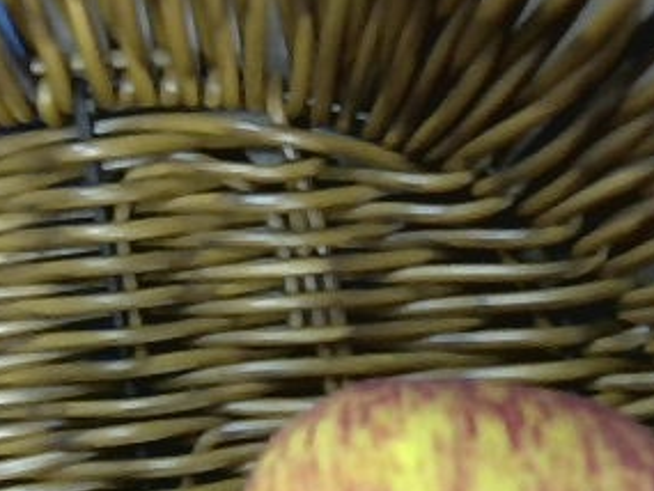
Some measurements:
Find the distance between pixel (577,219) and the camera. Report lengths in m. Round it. 0.15 m
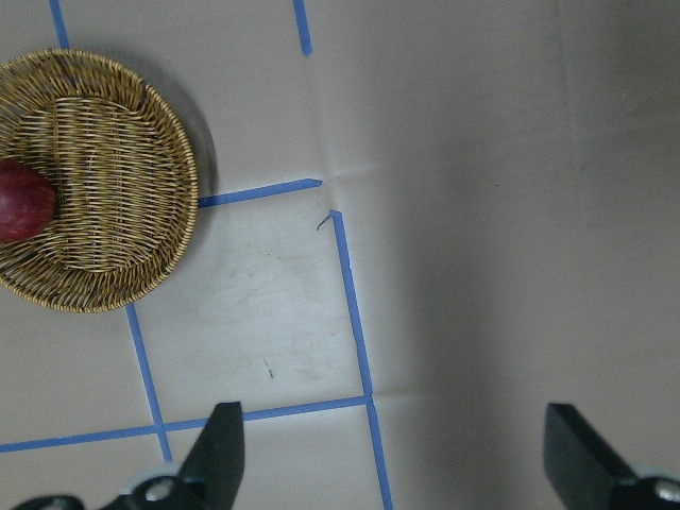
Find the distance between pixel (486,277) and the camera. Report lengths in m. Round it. 0.50 m
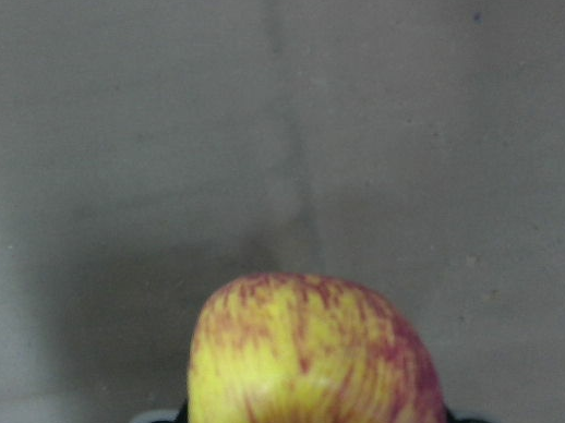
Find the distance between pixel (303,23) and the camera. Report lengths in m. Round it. 0.14 m
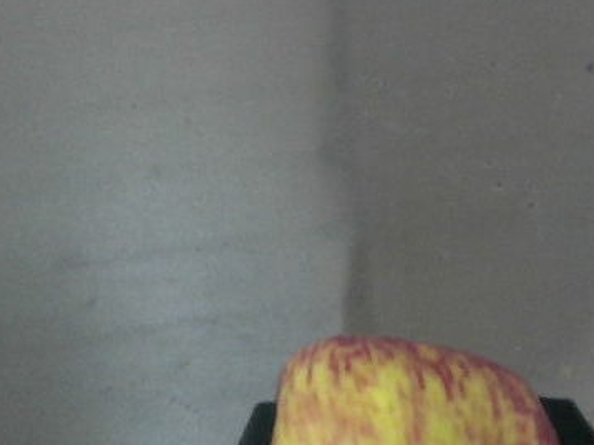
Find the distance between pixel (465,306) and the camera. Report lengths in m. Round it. 0.19 m
